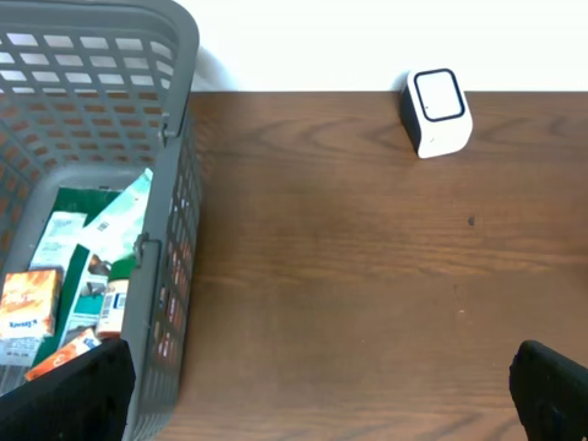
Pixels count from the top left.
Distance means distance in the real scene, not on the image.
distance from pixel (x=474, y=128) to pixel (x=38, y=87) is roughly 0.64 metres
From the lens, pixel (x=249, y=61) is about 0.66 metres away.
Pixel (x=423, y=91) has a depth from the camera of 0.61 metres.
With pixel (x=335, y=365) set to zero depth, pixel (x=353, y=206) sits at 0.11 metres.
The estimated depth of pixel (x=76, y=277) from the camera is 0.51 metres.
